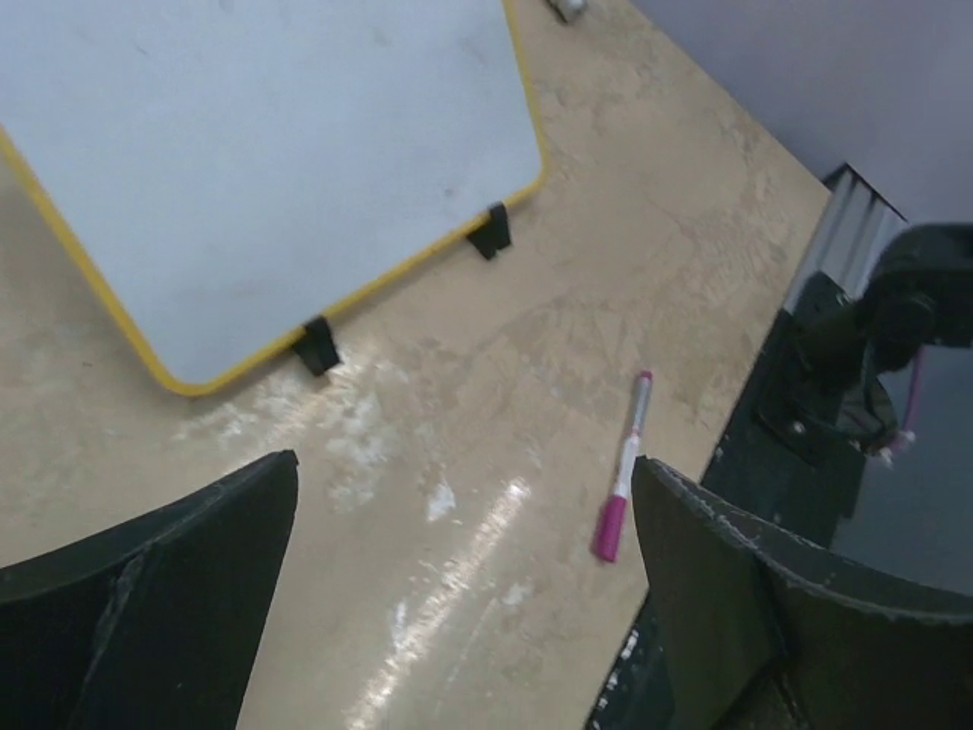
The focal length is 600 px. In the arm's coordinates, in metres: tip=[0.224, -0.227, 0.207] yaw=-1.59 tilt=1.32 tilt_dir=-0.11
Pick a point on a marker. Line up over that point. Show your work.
Marker: pixel (613, 513)
Spot straight below the gripper: (350, 568)
Offset right in the image ≈ 0.160 m
Offset up in the image ≈ 0.041 m
Image right, in the arm's axes = (cos(yaw), sin(yaw)) = (cos(-1.59), sin(-1.59)) = (-0.019, -1.000)
Image up, in the arm's axes = (-sin(yaw), cos(yaw)) = (1.000, -0.019)
Move = offset right × image right + offset up × image up = 0.160 × (-0.019, -1.000) + 0.041 × (1.000, -0.019) = (0.038, -0.161) m
Goal = tip + move = (0.224, -0.227) + (0.038, -0.161) = (0.262, -0.388) m
Distance to move = √(0.038² + (-0.161)²) = 0.165 m
Lined up before moving (within 0.02 m)? 0.165 ≥ 0.02, so no
